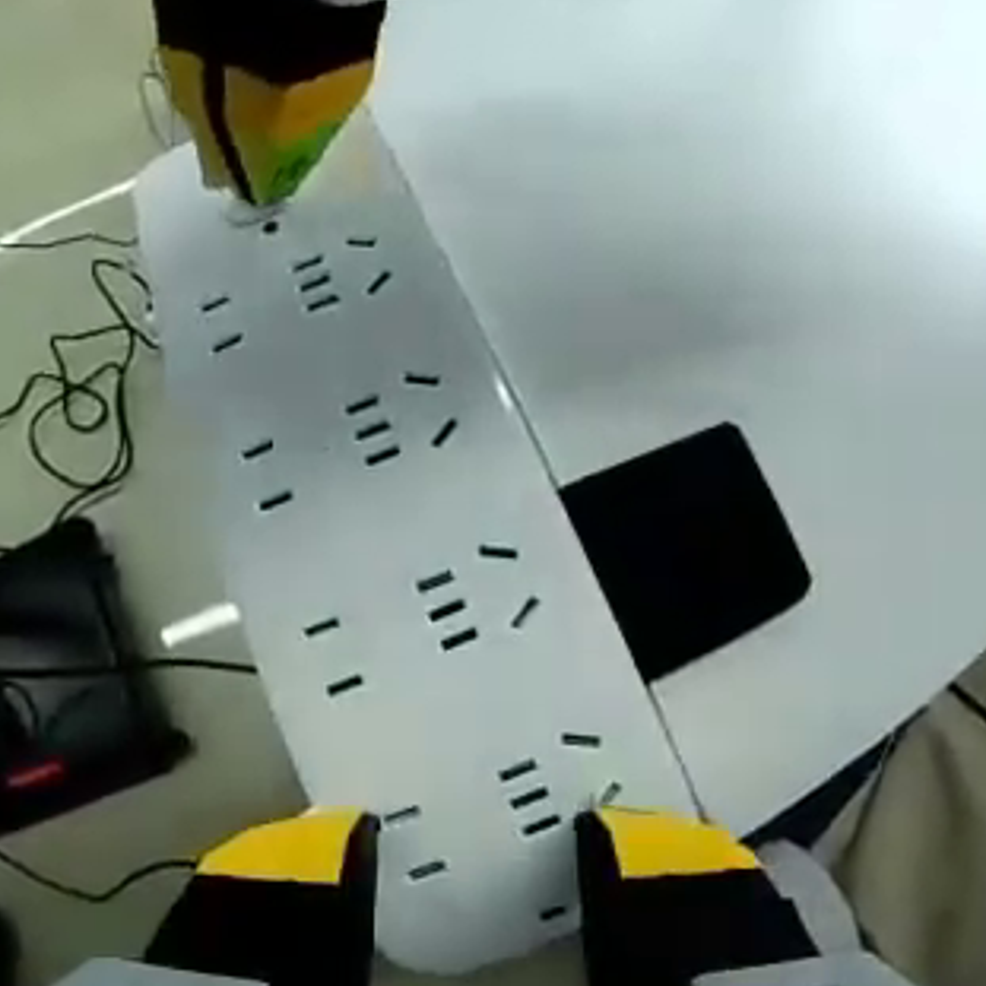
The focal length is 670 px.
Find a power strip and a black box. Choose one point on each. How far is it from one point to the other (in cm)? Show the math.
Power strip: at (378, 537), depth ≈ 13.7 cm
Black box: at (26, 676), depth ≈ 73.4 cm
Difference across the image ≈ 61.8 cm
Depth difference = 73.4 − 13.7 = 59.7 cm
Total distance = √(difference across the image² + depth difference²) = √(61.8² + 59.7²) = 85.9 cm
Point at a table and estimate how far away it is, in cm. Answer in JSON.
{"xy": [806, 153], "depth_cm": 20.6}
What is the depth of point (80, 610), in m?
0.775
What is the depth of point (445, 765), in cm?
12.5
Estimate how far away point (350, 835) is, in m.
0.091
